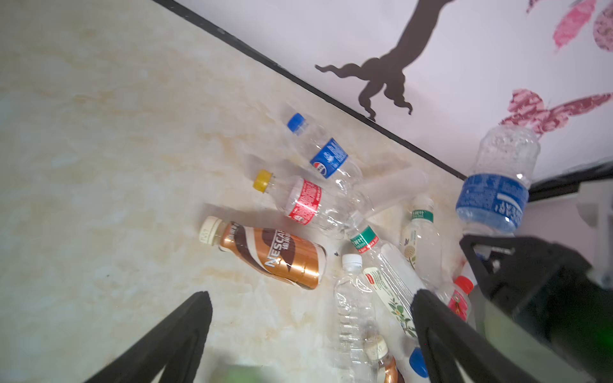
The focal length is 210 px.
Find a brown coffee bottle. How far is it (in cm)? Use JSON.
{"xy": [275, 255], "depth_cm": 26.5}
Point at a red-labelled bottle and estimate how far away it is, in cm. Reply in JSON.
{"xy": [303, 202], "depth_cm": 30.3}
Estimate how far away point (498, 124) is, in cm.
51.1
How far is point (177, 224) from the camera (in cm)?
27.9
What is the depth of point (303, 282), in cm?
27.4
